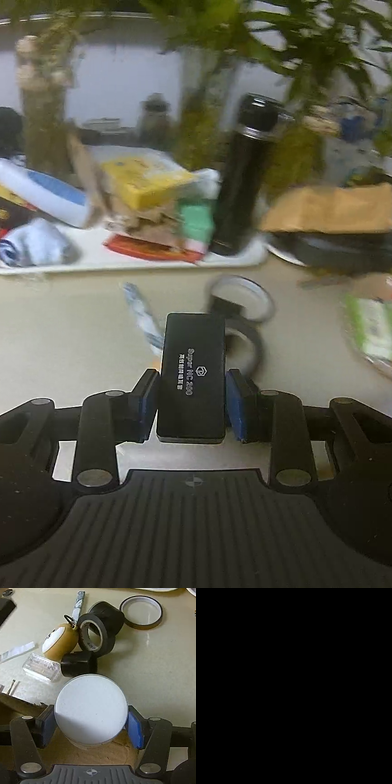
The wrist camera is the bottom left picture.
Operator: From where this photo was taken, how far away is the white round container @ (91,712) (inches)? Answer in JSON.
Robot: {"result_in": 5.0}
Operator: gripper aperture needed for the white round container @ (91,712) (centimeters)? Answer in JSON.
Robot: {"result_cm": 4.7}
